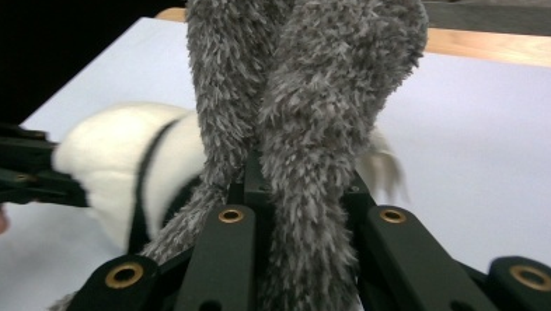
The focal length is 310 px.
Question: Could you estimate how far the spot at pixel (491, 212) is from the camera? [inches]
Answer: That's 8.8 in.

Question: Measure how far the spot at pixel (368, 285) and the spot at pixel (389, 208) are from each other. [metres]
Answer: roughly 0.019 m

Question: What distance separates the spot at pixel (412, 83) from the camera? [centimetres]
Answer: It's roughly 30.8 cm from the lens.

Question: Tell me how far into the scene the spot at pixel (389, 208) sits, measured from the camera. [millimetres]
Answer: Close to 77 mm.

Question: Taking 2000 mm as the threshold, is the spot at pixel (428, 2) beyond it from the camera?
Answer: No.

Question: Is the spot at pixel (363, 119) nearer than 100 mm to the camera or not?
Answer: Yes.

